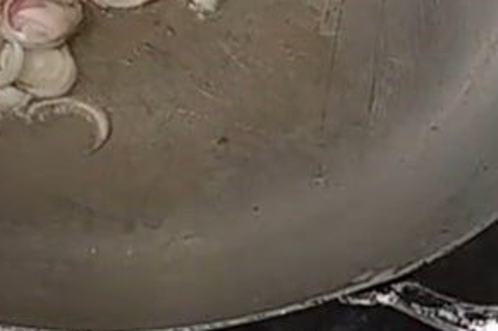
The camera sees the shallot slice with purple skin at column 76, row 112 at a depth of 767 mm.
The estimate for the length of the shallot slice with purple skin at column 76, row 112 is 26 mm.
